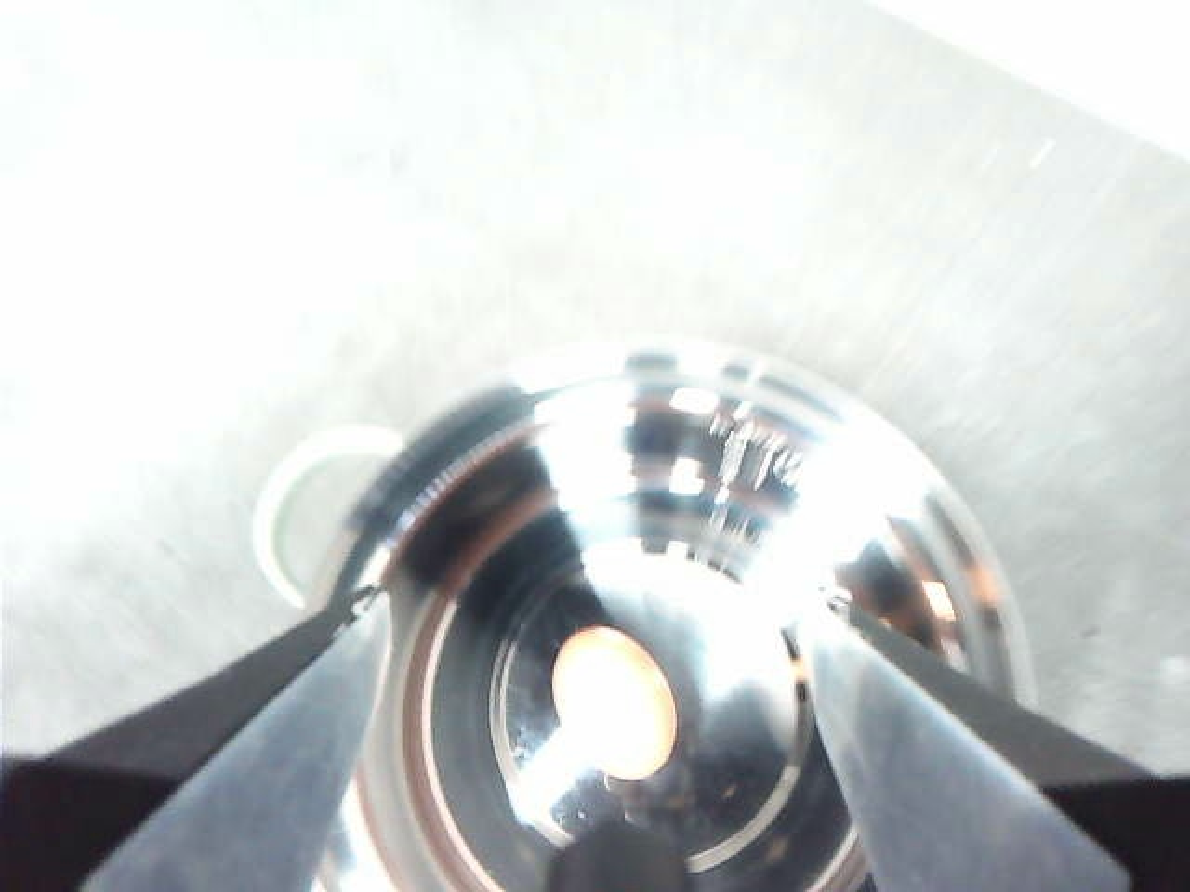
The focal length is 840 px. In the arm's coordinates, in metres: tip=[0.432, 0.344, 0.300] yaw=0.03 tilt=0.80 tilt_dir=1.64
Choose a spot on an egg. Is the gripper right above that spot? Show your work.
Egg: at (614, 699)
Going straight down, the gripper lands at: (624, 741)
Gap right in the picture ≈ -0.003 m
Gap up in the picture ≈ 0.017 m
Picture right, in the arm's axes = (cos(yaw), sin(yaw)) = (cos(0.03), sin(0.03)) = (1.000, 0.030)
Picture up, in the arm's axes = (-sin(yaw), cos(yaw)) = (-0.030, 1.000)
Move = gap right * picture right + gap up * picture up = -0.003 * (1.000, 0.030) + 0.017 * (-0.030, 1.000) = (-0.004, 0.017) m
New position = tip + move = (0.432, 0.344) + (-0.004, 0.017) = (0.428, 0.361) m
Distance to move = sqrt((-0.004)^2 + 0.017^2) = 0.017 m
Lined up (within 0.02 m)? 0.017 < 0.02, so yes
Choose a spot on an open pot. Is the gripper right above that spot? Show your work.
Open pot: at (688, 616)
Going straight down, the gripper lands at: (624, 741)
Gap right in the picture ≈ 0.029 m
Gap up in the picture ≈ 0.051 m
Picture right, in the arm's axes = (cos(yaw), sin(yaw)) = (cos(0.03), sin(0.03)) = (1.000, 0.030)
Picture up, in the arm's axes = (-sin(yaw), cos(yaw)) = (-0.030, 1.000)
Move = gap right * picture right + gap up * picture up = 0.029 * (1.000, 0.030) + 0.051 * (-0.030, 1.000) = (0.027, 0.052) m
New position = tip + move = (0.432, 0.344) + (0.027, 0.052) = (0.459, 0.396) m
Distance to move = sqrt(0.027^2 + 0.052^2) = 0.059 m
Lined up (within 0.02 m)? 0.059 >= 0.02, so no
